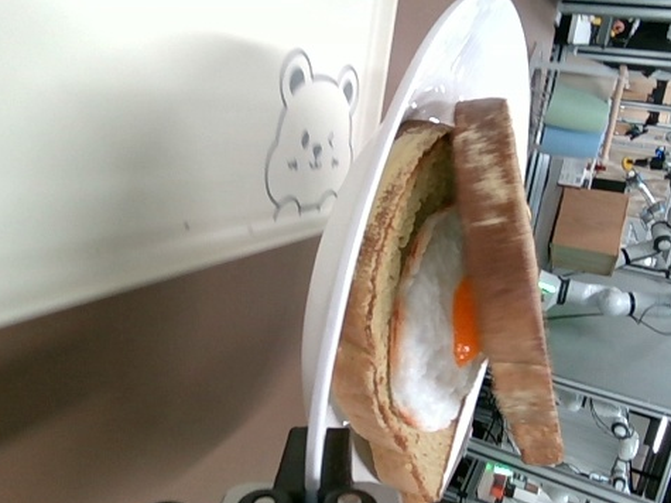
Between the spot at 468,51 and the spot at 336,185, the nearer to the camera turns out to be the spot at 468,51.
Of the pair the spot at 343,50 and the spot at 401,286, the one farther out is the spot at 343,50.
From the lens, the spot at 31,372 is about twenty-one centimetres away.
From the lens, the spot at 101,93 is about twenty-one centimetres away.
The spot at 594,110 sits one hundred centimetres from the camera.
